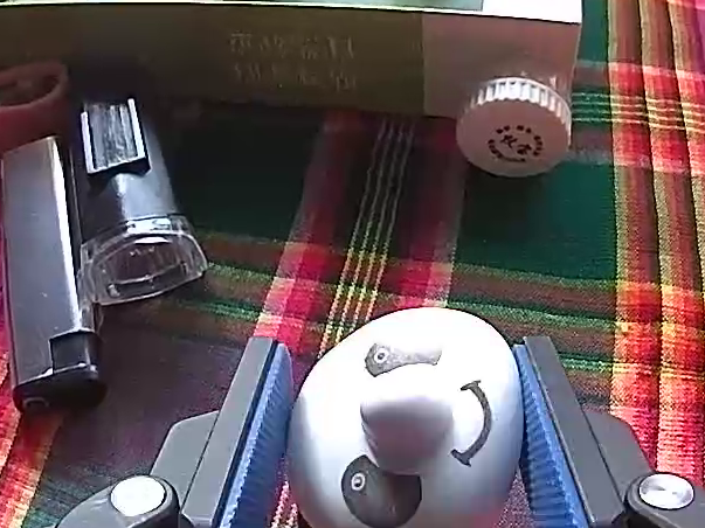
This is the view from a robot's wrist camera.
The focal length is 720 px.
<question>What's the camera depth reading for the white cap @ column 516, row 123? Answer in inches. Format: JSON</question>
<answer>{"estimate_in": 6.4}</answer>
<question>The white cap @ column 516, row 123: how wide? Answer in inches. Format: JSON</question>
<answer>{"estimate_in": 1.0}</answer>
